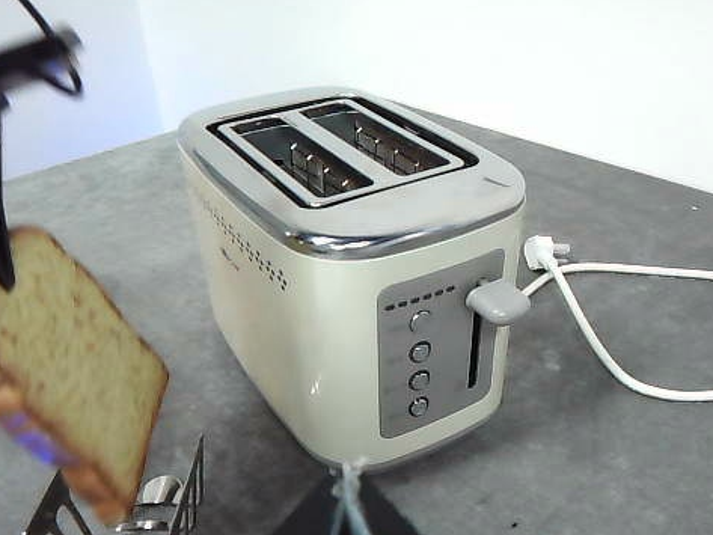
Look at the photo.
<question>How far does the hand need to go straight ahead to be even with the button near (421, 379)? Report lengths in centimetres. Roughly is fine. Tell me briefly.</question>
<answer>Estimated 25cm.</answer>
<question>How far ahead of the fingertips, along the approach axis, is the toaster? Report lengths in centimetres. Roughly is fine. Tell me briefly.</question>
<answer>It's 22cm.</answer>
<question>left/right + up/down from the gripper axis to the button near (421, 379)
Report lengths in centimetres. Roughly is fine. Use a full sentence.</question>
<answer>It's 4cm to the right and 8cm down in the gripper's frame.</answer>
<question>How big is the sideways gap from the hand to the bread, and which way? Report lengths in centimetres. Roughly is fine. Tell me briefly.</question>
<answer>Maybe 14cm to the left.</answer>
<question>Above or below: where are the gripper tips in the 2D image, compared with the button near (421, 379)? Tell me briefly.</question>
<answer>The gripper tips appear below the button near (421, 379) in the 2D image.</answer>
